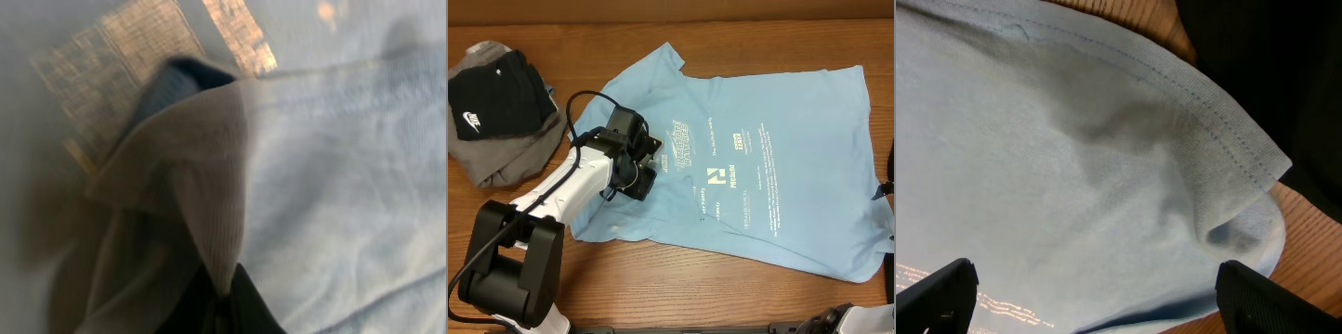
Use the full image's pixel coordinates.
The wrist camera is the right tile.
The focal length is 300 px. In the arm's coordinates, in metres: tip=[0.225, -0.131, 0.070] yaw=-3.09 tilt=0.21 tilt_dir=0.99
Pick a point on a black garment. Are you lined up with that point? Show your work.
Black garment: at (1304, 84)
Spot straight below the gripper: (1114, 152)
Gap right in the image ≈ 0.071 m
Gap up in the image ≈ 0.044 m
Image right, in the arm's axes = (cos(yaw), sin(yaw)) = (cos(-3.09), sin(-3.09)) = (-0.999, -0.052)
Image up, in the arm's axes = (-sin(yaw), cos(yaw)) = (0.052, -0.999)
Move = gap right * image right + gap up * image up = 0.071 * (-0.999, -0.052) + 0.044 * (0.052, -0.999) = (-0.069, -0.048) m
New position = tip + move = (0.225, -0.131) + (-0.069, -0.048) = (0.156, -0.179) m
Length of the move = sqrt((-0.069)^2 + (-0.048)^2) = 0.084 m
Lined up (within 0.02 m)? 0.084 >= 0.02, so no
